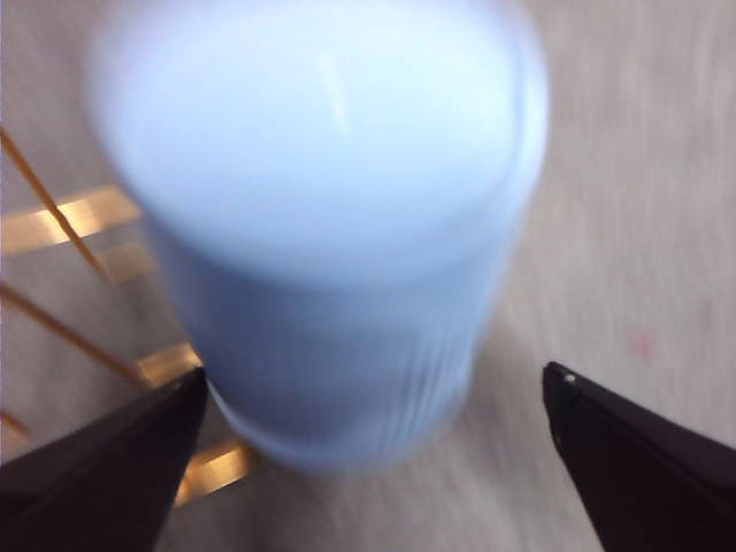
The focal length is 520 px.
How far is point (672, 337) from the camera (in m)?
0.239
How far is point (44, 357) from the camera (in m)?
0.209
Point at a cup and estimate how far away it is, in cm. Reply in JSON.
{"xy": [334, 229], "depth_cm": 21.8}
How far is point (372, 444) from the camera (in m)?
0.201
